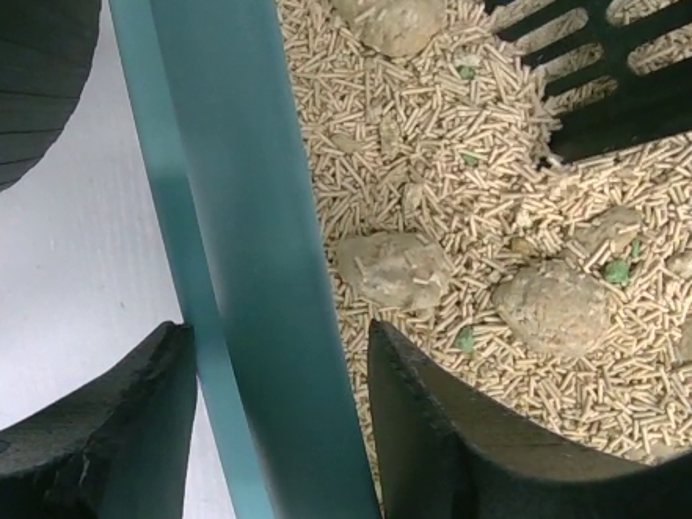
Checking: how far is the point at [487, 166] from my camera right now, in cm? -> 21.1 centimetres
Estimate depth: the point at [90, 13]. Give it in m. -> 0.212 metres
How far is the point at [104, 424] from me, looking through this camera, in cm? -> 8.0 centimetres
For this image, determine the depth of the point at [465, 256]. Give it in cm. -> 19.9 centimetres
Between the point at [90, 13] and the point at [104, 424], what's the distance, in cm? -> 18.2 centimetres
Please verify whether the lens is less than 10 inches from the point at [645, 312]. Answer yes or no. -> Yes
